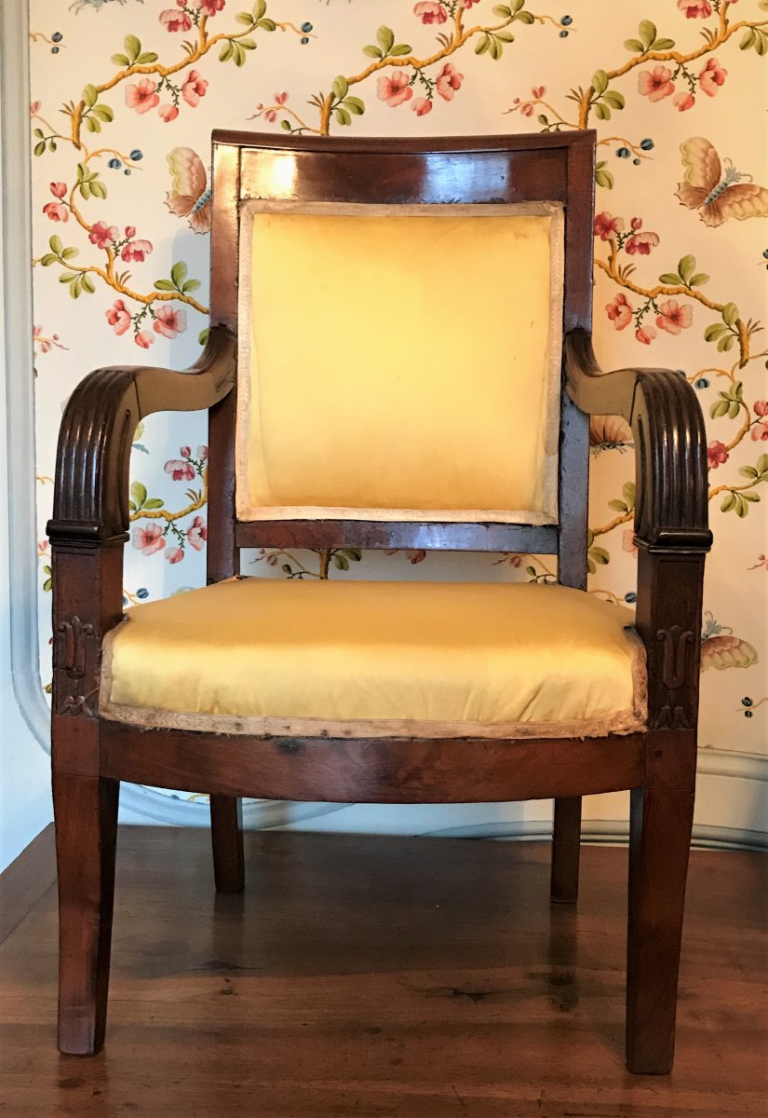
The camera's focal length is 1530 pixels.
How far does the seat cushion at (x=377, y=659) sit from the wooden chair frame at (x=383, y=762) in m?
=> ~0.07 m
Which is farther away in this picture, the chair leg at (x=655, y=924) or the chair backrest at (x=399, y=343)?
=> the chair backrest
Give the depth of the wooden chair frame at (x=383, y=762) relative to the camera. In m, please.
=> ~0.97 m
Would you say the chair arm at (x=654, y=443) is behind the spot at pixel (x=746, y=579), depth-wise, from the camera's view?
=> no
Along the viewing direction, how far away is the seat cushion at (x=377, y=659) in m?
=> ~0.96 m
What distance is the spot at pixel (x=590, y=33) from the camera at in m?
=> ~1.41 m
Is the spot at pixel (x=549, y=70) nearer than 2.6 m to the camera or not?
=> yes
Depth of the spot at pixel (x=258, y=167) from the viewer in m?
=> ~1.27 m
